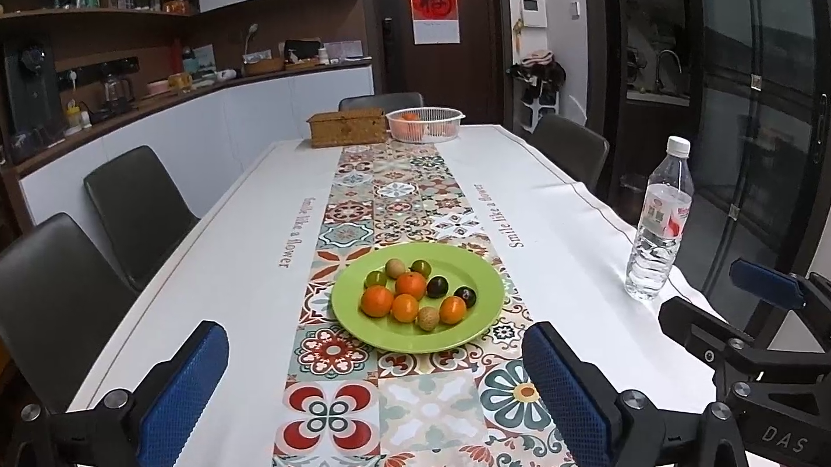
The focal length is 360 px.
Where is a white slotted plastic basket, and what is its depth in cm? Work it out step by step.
Pixel: (426, 124)
Endpoints: (388, 125), (460, 125)
Size in pixels = 460 − 388 = 72 px
Real size ≈ 23.4 cm
Distance from the camera = focal length × real size / size in pixels = 360 × 23.4 / 72 = 117.0 cm
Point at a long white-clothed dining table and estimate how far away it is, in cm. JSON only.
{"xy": [216, 269], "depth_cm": 56.3}
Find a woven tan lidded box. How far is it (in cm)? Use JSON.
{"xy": [347, 128], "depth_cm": 115.1}
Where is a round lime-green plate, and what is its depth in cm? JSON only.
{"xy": [473, 328], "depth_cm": 37.7}
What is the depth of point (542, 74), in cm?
193.9
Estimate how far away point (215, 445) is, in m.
0.275
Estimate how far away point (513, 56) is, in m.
2.149
